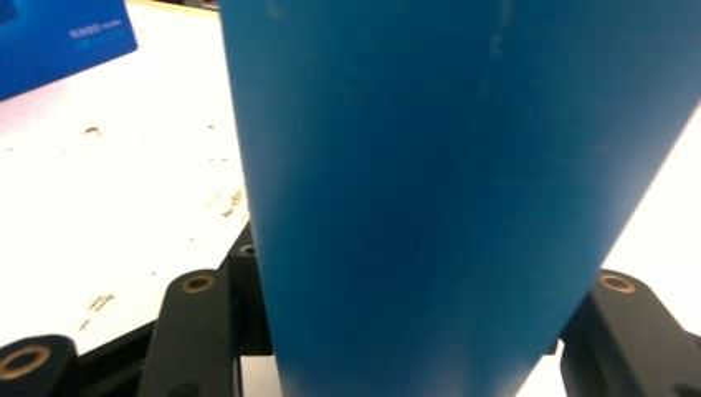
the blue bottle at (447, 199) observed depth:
42 mm
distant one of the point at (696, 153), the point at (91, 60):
the point at (91, 60)
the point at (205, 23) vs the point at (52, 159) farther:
the point at (205, 23)
